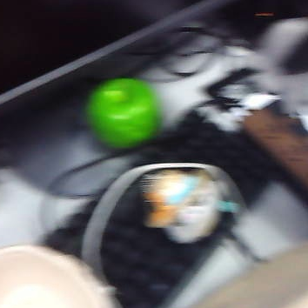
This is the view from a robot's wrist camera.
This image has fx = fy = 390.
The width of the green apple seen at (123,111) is 0.083 metres.
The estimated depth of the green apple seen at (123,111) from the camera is 0.433 metres.
